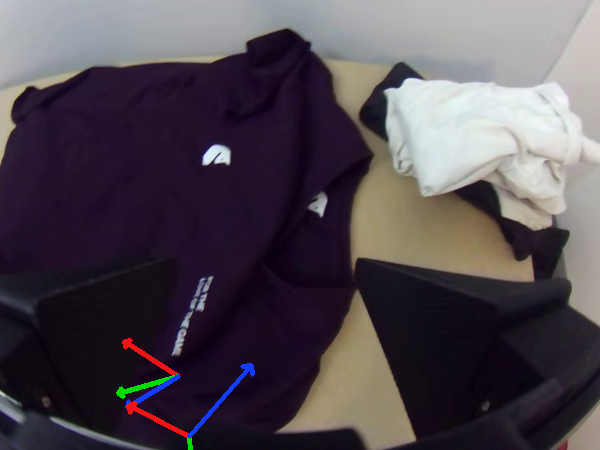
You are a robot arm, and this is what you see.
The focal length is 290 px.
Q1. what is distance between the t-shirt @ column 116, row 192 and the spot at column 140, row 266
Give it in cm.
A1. 29.1

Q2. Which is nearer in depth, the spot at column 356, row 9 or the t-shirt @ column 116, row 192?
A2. t-shirt @ column 116, row 192

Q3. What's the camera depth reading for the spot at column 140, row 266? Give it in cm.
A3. 7.4

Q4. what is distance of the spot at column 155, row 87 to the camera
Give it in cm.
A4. 35.5

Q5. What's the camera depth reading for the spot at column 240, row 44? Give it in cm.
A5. 42.9

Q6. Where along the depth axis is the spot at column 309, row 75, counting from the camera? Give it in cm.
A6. 36.6

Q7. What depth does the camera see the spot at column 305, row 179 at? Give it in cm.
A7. 31.3

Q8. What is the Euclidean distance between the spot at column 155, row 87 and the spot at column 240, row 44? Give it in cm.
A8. 17.7

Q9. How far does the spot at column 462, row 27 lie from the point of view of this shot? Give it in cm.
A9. 38.4

